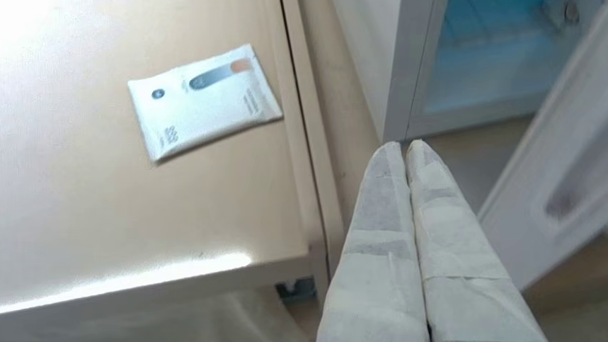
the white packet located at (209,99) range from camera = 45.2 cm
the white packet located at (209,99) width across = 12.7 cm
